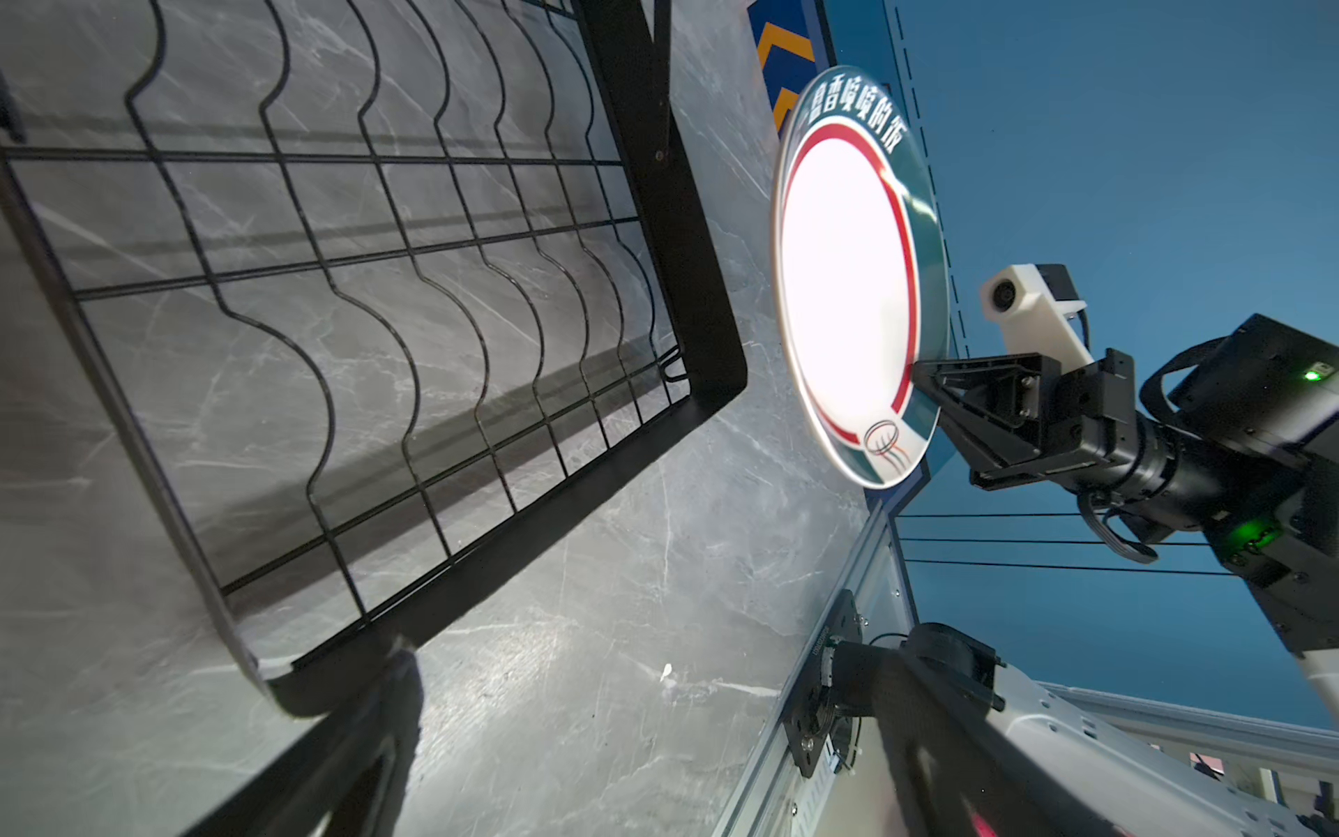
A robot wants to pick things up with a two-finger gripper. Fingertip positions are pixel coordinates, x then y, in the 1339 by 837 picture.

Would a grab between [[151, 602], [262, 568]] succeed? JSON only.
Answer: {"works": true}

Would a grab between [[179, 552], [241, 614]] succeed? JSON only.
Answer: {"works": false, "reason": "slips"}

